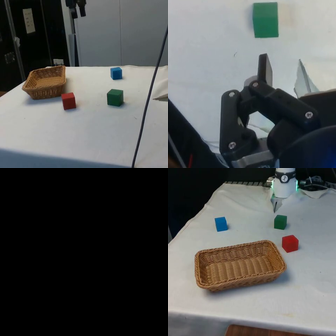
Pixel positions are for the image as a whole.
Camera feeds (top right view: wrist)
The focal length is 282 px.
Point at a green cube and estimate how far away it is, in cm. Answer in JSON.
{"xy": [266, 19], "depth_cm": 54.1}
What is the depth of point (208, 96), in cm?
77.7
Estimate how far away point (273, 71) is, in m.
0.714
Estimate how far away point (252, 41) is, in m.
0.641
